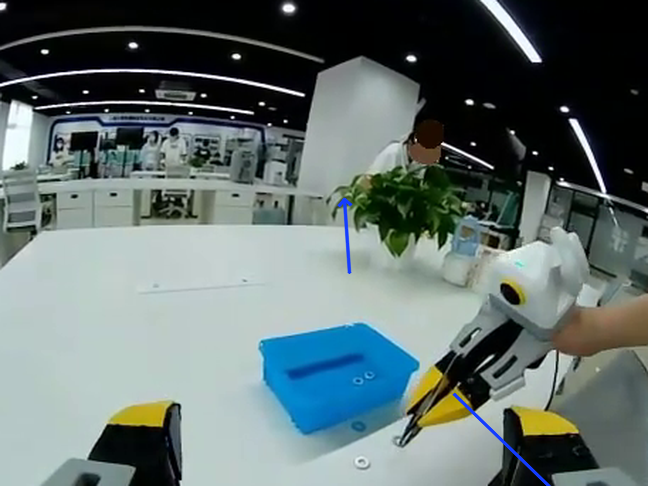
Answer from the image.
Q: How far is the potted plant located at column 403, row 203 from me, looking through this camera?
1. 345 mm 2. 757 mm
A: 2
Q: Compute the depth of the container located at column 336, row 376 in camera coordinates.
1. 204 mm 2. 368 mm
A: 2
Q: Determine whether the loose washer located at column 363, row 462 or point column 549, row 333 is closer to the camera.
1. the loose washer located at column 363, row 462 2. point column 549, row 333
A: 2
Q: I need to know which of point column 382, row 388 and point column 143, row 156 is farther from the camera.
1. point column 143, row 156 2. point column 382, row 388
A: 1
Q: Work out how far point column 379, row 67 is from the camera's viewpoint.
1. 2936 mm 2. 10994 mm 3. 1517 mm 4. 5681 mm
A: 1
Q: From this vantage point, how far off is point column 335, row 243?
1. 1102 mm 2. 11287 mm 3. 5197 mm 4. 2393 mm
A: 1
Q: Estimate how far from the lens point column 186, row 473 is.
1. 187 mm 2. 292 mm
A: 1
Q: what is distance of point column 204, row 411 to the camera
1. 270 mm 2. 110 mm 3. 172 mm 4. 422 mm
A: 1
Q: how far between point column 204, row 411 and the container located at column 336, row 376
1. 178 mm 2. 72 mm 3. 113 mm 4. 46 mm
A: 1
